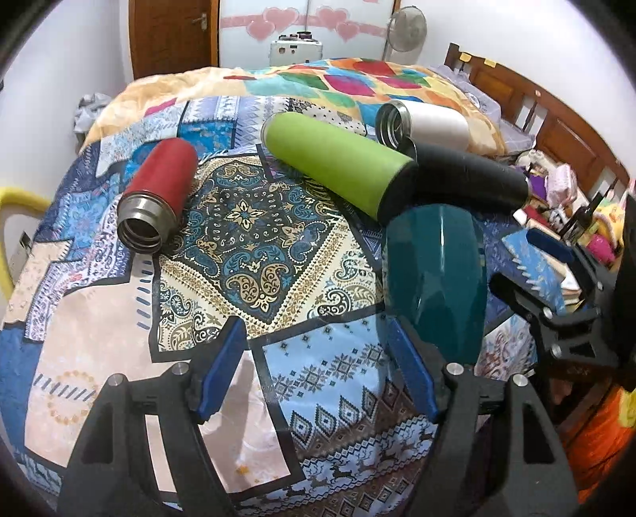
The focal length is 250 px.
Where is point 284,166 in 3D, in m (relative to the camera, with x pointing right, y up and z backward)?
(-0.040, 0.103, -0.267)

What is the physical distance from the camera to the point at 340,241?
0.664 ft

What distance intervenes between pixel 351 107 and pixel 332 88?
132mm

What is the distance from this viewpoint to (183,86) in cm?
51.8

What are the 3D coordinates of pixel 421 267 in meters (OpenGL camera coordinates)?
(0.055, -0.006, -0.122)

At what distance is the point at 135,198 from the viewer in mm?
147

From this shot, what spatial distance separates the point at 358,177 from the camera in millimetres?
192

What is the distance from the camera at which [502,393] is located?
5.6cm

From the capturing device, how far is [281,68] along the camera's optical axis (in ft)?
2.569

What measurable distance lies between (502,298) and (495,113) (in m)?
1.257

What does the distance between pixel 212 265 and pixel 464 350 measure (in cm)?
17.7

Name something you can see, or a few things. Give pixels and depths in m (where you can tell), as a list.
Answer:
- dark teal cup [435, 275]: 0.117 m
- colourful blanket [350, 80]: 0.674 m
- bedspread [254, 239]: 0.198 m
- wooden headboard [557, 123]

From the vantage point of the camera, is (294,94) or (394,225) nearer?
(394,225)

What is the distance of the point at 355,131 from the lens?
0.534 meters

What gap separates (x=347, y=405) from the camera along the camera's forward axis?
121 millimetres

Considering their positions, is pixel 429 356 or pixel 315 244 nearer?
pixel 429 356

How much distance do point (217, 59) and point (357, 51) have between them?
1183 mm
